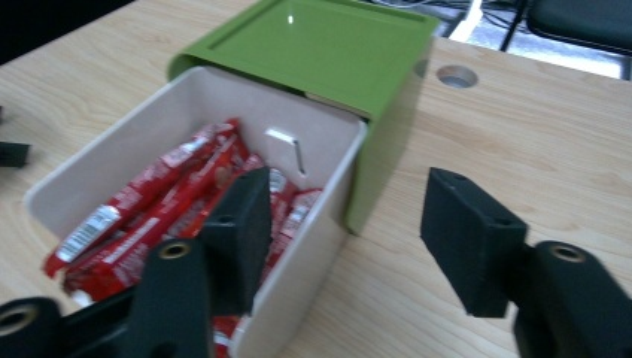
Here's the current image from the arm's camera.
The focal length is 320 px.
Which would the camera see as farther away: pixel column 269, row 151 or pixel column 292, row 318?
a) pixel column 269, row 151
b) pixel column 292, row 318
a
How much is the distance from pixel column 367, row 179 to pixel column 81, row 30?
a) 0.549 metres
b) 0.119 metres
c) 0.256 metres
a
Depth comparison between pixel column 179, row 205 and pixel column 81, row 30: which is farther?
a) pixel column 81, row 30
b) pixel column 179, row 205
a
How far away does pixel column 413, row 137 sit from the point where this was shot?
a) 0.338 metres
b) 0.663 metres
a
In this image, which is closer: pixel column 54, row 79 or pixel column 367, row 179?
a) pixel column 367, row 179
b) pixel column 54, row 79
a
